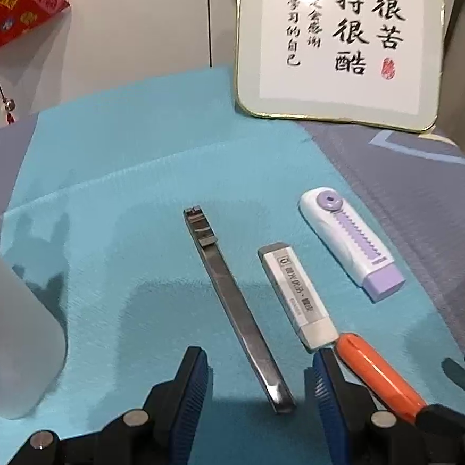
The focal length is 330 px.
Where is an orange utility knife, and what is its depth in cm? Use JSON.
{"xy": [379, 373], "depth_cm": 13.3}
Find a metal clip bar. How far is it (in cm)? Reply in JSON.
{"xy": [237, 306], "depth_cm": 15.6}
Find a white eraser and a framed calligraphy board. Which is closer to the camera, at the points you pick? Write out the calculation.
White eraser: at (298, 295), depth ≈ 15.5 cm
Framed calligraphy board: at (340, 23), depth ≈ 21.4 cm
Compare the depths: 15.5 < 21.4
Closer to the camera: white eraser
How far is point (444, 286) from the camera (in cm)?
17.3
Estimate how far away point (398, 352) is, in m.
0.150
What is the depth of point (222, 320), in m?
0.156
